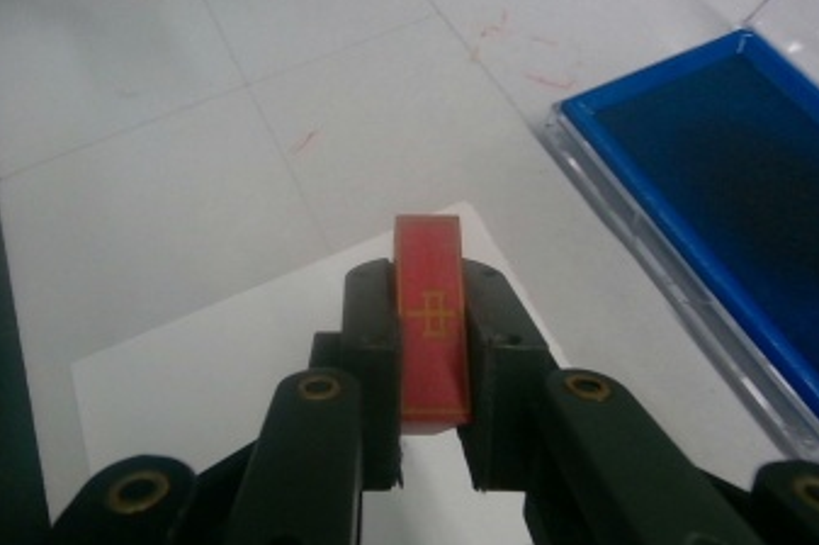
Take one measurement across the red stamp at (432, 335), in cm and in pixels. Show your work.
Actual span ~ 3.8 cm
Opposite edges: (426, 214), (437, 432)
Span in the image = sqrt((437 - 426)**2 + (432 - 214)**2) = 218 px
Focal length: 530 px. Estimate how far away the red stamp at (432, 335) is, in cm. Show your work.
Depth = focal length * actual span / span in the image = 530 * 3.8 / 218 = 9.2 cm
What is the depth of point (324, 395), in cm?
7.0
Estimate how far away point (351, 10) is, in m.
0.238
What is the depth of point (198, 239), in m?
0.191
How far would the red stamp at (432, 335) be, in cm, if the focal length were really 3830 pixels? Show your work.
Depth = focal length * actual span / span in the image = 3830 * 3.8 / 218 = 66.8 cm
